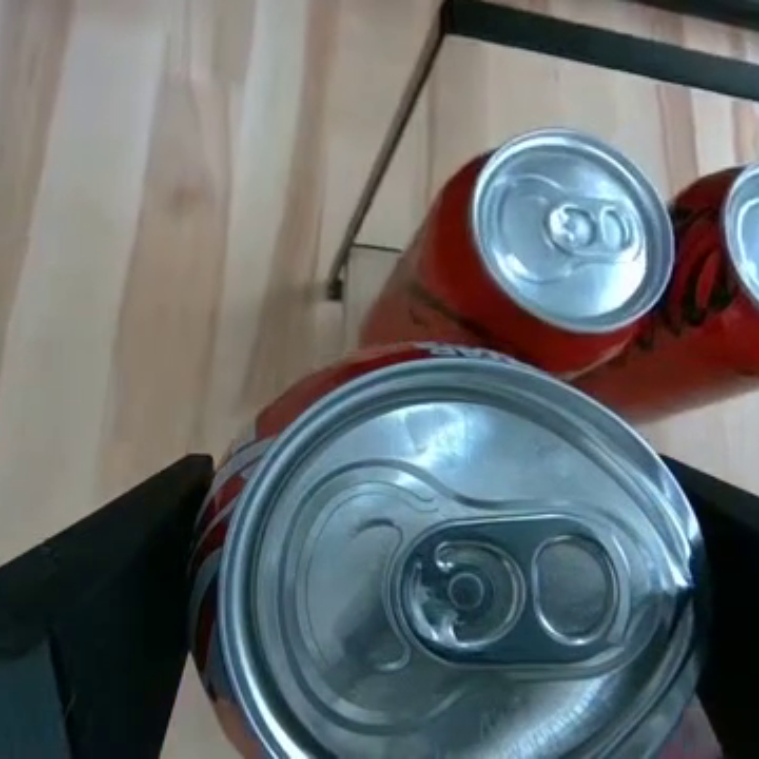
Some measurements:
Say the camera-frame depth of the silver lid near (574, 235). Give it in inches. approx. 6.5 in
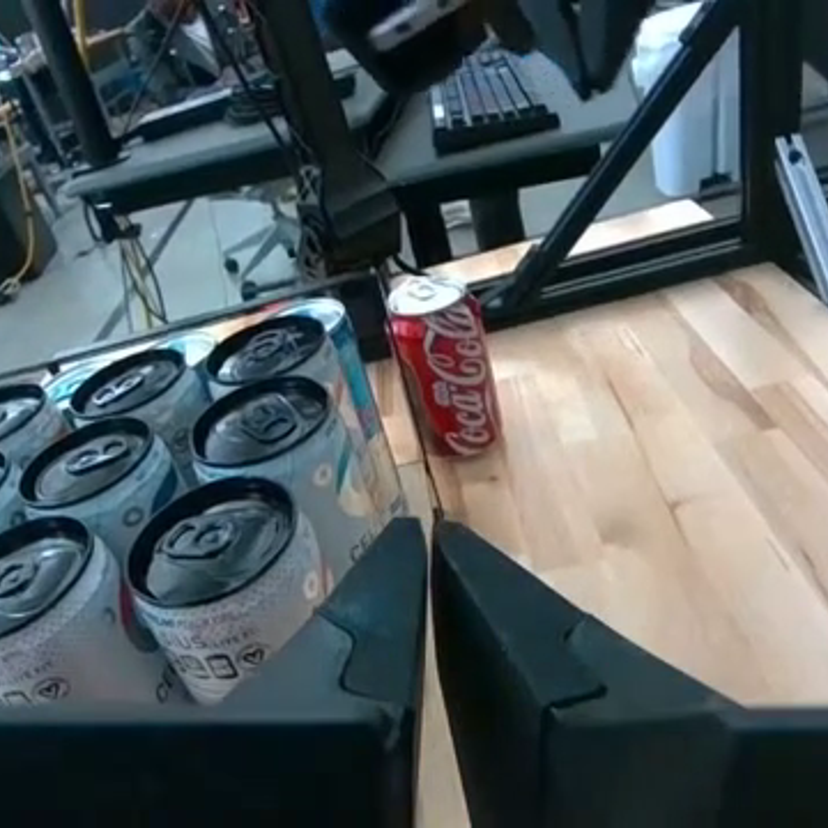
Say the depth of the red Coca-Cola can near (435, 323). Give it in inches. approx. 18.9 in
